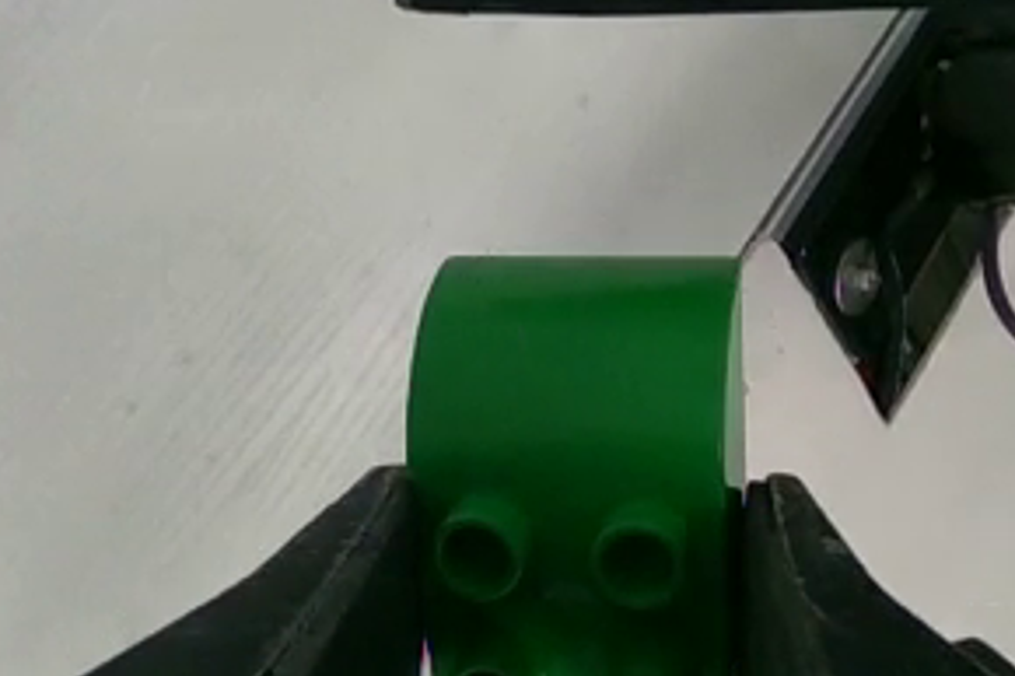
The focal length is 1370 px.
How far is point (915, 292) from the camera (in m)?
0.543
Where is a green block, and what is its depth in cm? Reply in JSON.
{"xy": [572, 429], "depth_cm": 13.0}
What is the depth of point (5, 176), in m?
0.281
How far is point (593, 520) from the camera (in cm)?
13.1
